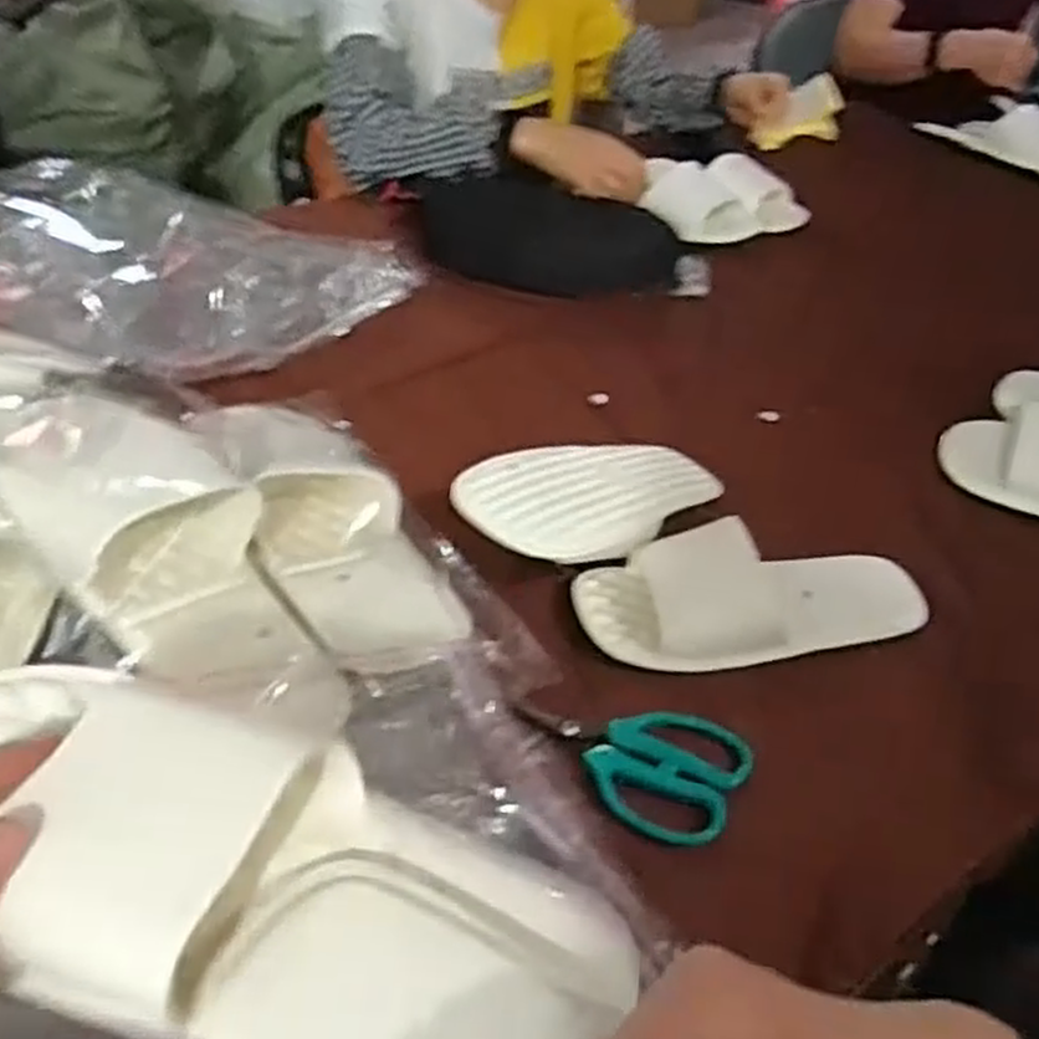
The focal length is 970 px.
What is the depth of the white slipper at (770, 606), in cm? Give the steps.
Opposite edges: (577, 624), (897, 565)
Physical span across the line of sight ≈ 21.0 cm
Span in pixels = √((897 - 577)² + (624 - 565)²) = 325 px
Depth = focal length × physical span / span in pixels = 970 × 21.0 / 325 = 62.7 cm
